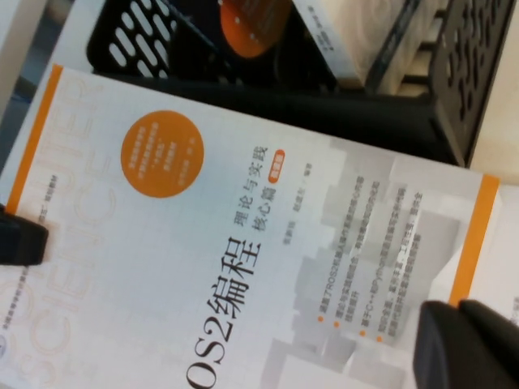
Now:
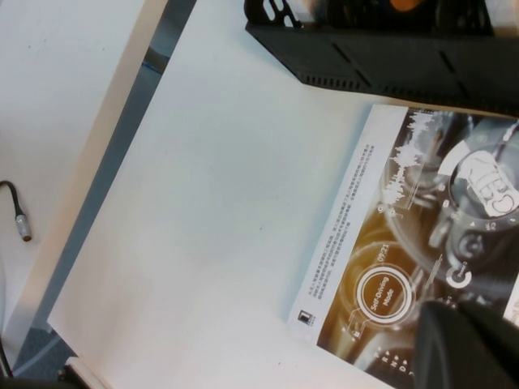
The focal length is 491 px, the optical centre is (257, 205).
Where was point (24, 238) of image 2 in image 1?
out of view
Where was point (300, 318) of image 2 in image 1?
out of view
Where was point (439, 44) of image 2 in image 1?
[282, 97]
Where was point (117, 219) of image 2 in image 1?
out of view
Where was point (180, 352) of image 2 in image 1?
out of view
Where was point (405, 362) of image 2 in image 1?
out of view
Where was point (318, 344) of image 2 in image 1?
out of view
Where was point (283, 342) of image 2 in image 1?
out of view
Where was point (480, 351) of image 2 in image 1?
on the gripper
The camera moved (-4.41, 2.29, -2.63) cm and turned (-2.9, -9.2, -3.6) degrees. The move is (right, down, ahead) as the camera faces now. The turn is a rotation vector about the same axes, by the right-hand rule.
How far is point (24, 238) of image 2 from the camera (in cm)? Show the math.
In image 1: out of view, so can't triangulate
Depth ≈ 65.3 cm
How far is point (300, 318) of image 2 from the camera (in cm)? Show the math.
In image 1: out of view, so can't triangulate
Depth ≈ 37.7 cm
